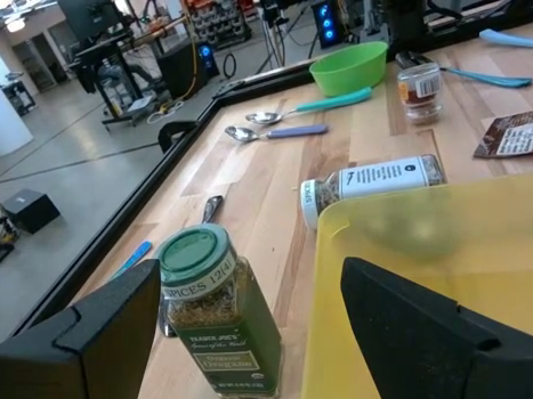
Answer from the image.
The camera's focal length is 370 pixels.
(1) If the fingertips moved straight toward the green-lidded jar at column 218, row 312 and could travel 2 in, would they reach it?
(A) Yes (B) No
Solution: B
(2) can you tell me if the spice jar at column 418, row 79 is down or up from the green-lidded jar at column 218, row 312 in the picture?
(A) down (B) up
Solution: B
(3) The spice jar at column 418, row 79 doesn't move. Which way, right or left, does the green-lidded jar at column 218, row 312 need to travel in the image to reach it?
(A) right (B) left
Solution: A
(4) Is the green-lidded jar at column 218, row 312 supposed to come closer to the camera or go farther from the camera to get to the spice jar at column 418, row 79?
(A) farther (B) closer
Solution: A
